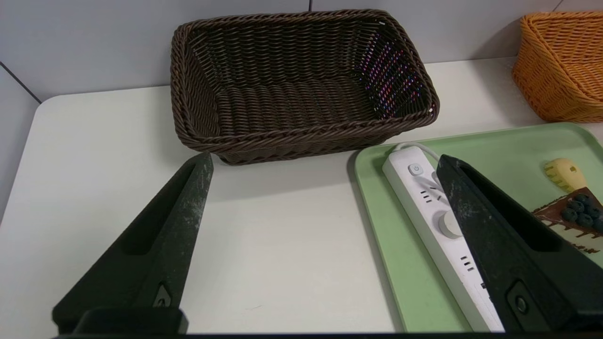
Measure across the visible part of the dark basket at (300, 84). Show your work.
True size ≈ 29.9 cm
Edges: (172, 97), (424, 70)
Size in pixels = √((424 − 172)² + (97 − 70)²) = 253 px
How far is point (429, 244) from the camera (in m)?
0.352
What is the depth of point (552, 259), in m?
0.072
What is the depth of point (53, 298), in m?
0.312
